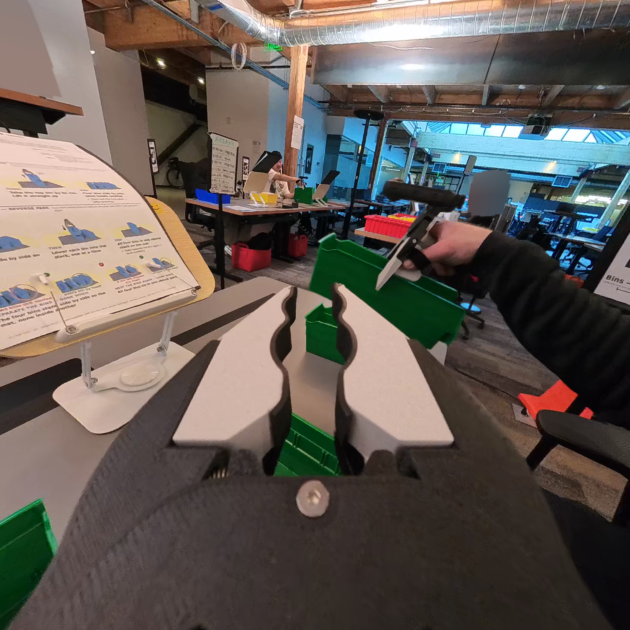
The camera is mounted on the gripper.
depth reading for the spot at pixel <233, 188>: 181.4 cm.
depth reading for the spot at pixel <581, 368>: 36.4 cm.
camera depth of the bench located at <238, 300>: 90.0 cm.
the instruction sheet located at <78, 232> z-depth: 41.8 cm.
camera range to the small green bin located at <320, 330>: 63.1 cm.
